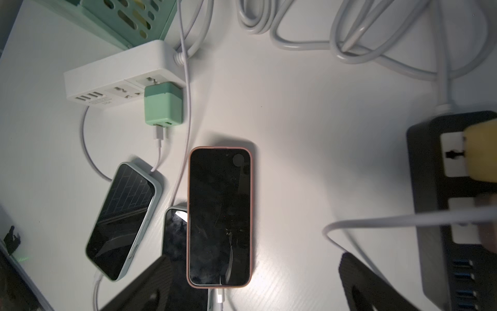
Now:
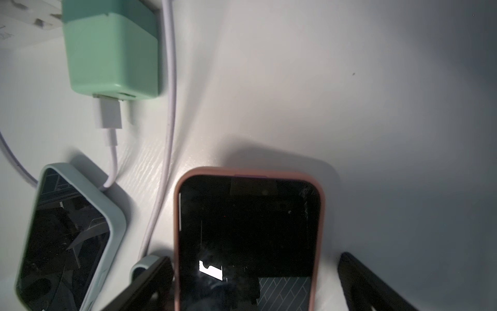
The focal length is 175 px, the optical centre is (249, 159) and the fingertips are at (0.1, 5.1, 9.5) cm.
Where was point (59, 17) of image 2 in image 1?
[138, 94]
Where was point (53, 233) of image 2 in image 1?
[119, 202]
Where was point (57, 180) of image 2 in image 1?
[125, 171]
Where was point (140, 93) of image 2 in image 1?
[174, 122]
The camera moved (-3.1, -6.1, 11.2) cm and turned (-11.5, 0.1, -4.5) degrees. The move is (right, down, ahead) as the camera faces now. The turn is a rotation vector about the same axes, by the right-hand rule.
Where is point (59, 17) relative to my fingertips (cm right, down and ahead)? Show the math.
Same point in image 1: (138, 94)
Lens distortion: small
Without the rotation = (138, 94) rotated by (11.5, -0.1, 4.5) degrees = (133, 40)
Parallax in x = 133 − 59 = 74 px
Pixels from centre = 133 − 249 = -116 px
Depth = (focal length × move right − pixels from centre × move ahead) ÷ parallax = (175 × (-3.1) − (-116) × 11.2) ÷ 74 = (-542.5 − (-1299.2)) ÷ 74 = 756.7 ÷ 74 = 10.2 cm
Right of the camera ≈ -11.2 cm
Down from the camera ≈ -7.8 cm
Offset = (right, down, depth) − fingertips = (-11.2, -7.8, 10.2) − (0.1, 5.1, 9.5) = (-11.3, -12.9, 0.7) cm
Between the fingers? no
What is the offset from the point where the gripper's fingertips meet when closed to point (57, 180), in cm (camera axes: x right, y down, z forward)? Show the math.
Same point in image 1: (125, 171)
Lens distortion: small
Without the rotation = (125, 171) rotated by (11.5, -0.1, 4.5) degrees = (124, 126)
Parallax in x = 124 − 57 = 67 px
Pixels from centre = 124 − 249 = -125 px
Depth = (focal length × move right − pixels from centre × move ahead) ÷ parallax = (175 × (-3.1) − (-125) × 11.2) ÷ 67 = (-542.5 − (-1400)) ÷ 67 = 857.5 ÷ 67 = 12.8 cm
Right of the camera ≈ -14.2 cm
Down from the camera ≈ 1.4 cm
Offset = (right, down, depth) − fingertips = (-14.2, 1.4, 12.8) − (0.1, 5.1, 9.5) = (-14.3, -3.7, 3.3) cm
Between the fingers? no
